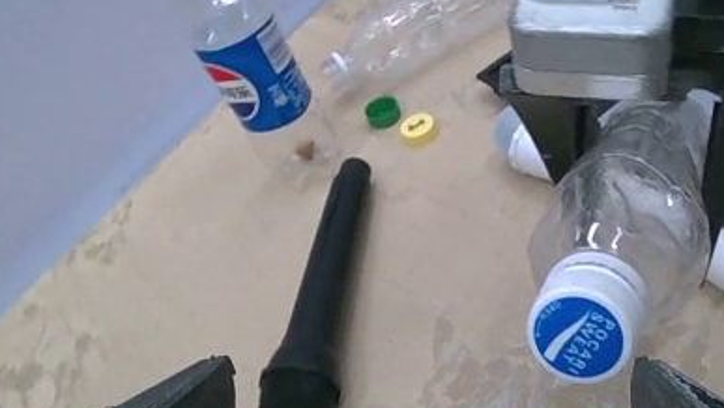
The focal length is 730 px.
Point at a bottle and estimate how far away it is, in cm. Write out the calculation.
Pixel: (240, 45)
Edges: (197, 53), (272, 15)
Apparent size = √((272 − 197)² + (53 − 15)²) = 84 px
True size ≈ 5.8 cm
Distance = focal length × true size ÷ apparent size = 730 × 5.8 ÷ 84 = 50.4 cm
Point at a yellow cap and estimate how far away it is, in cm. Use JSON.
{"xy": [418, 130], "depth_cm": 60.1}
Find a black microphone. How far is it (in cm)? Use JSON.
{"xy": [298, 382], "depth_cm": 42.3}
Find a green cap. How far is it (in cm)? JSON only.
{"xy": [380, 111], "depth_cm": 63.6}
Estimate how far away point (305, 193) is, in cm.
60.1
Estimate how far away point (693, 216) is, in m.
0.241
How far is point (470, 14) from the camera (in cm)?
67.0
